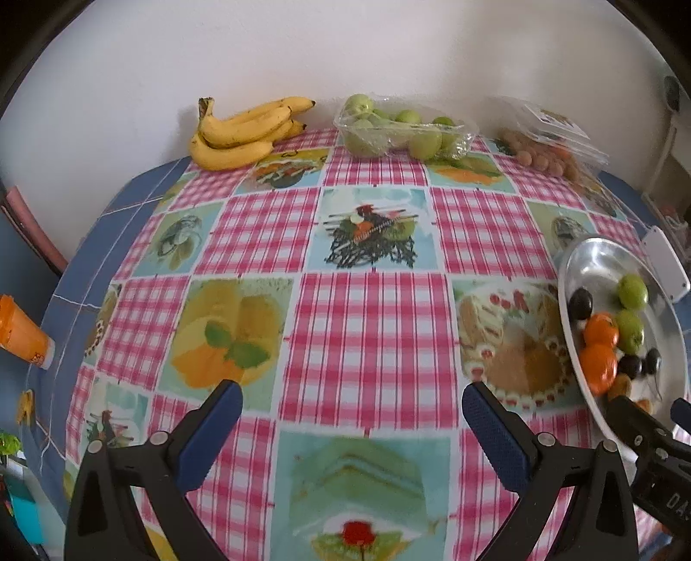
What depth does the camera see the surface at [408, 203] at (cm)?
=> 26.7 cm
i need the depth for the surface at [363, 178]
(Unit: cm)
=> 29.3 cm
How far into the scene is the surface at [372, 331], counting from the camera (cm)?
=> 19.7 cm
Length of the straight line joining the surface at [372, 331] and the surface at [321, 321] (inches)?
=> 1.6 in
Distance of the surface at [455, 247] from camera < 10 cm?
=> no
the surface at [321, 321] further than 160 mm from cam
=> yes
